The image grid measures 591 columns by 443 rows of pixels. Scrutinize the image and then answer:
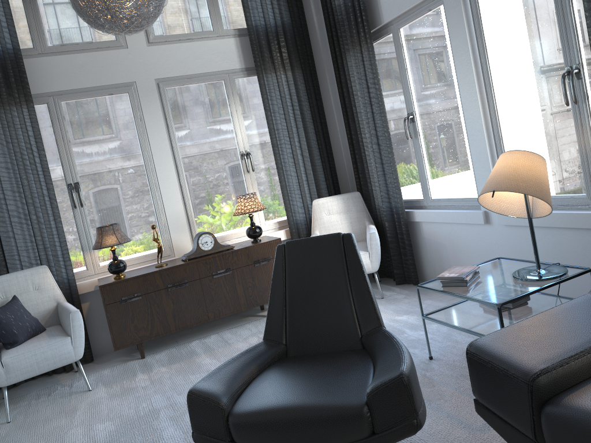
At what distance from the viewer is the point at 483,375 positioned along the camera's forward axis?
5.59 ft

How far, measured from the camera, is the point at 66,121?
3971 mm

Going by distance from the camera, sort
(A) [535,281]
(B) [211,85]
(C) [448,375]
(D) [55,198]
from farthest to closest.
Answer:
1. (B) [211,85]
2. (D) [55,198]
3. (C) [448,375]
4. (A) [535,281]

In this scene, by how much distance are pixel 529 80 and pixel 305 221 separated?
89.1 inches

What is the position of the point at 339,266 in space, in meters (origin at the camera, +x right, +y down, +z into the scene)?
(0.20, 0.29, 2.27)

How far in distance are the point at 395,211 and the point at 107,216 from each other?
2322 millimetres

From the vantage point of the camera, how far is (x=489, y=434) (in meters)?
1.95

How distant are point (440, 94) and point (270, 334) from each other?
7.29ft

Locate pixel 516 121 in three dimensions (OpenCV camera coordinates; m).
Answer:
(1.33, -0.47, 3.07)

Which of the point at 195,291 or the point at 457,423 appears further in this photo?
the point at 195,291

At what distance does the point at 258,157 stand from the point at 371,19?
1.50m

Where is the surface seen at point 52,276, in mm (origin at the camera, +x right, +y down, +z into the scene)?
(-1760, 543, 3700)

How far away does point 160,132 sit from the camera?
13.9 ft

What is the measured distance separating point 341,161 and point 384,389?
339 centimetres

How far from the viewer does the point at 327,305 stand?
2.25m

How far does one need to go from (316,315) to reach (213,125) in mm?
2591

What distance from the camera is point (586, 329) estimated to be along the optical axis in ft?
5.70

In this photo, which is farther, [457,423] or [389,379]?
[457,423]

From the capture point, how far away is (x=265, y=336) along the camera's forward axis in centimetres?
229

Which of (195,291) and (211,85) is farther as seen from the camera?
(211,85)

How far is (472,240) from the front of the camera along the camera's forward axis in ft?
11.7

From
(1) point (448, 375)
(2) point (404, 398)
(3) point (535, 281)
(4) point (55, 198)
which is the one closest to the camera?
(2) point (404, 398)

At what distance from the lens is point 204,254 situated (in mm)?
3934
